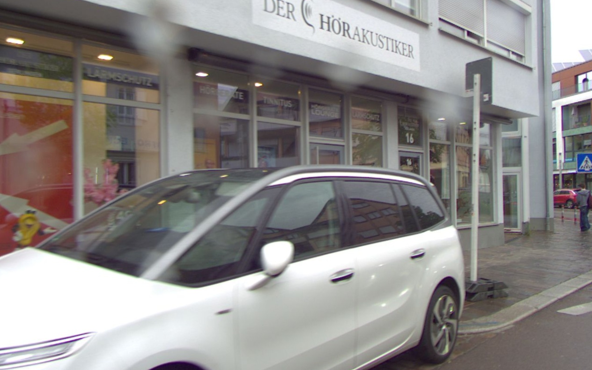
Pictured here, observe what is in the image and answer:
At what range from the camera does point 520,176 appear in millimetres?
16975

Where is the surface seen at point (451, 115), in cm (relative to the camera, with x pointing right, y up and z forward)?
(377, 162, 1167)

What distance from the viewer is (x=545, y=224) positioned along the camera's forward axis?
19072 millimetres

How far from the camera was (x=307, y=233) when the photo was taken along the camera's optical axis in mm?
3425

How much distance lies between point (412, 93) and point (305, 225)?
7123mm

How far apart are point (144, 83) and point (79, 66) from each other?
896 millimetres

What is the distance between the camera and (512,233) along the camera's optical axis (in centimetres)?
1614

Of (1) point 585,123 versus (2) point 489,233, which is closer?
(2) point 489,233

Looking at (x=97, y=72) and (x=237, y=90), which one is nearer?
(x=97, y=72)

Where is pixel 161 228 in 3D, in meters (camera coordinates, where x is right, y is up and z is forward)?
(-0.97, -0.30, 3.27)

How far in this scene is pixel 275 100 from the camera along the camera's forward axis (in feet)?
25.2

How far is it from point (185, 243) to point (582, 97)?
48.3 metres

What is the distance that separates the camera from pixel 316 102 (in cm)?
837

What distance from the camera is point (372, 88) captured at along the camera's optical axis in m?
8.74

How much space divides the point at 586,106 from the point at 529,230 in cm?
3549

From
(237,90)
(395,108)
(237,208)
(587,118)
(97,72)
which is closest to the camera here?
(237,208)

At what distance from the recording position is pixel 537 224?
19237 mm

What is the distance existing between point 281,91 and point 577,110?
146 ft

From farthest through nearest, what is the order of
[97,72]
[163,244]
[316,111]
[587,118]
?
[587,118], [316,111], [97,72], [163,244]

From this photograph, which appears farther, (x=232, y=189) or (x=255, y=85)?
(x=255, y=85)

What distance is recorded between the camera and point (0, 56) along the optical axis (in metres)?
4.93

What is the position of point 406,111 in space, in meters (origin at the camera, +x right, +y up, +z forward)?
(2.71, 1.74, 11.71)

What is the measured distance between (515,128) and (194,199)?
16.5 meters
